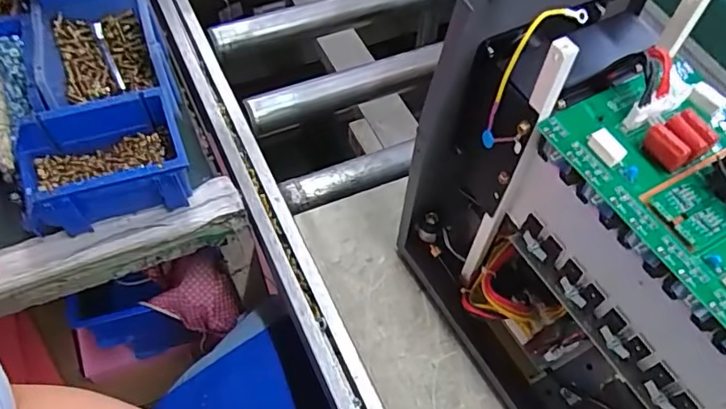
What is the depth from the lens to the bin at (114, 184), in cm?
53.1
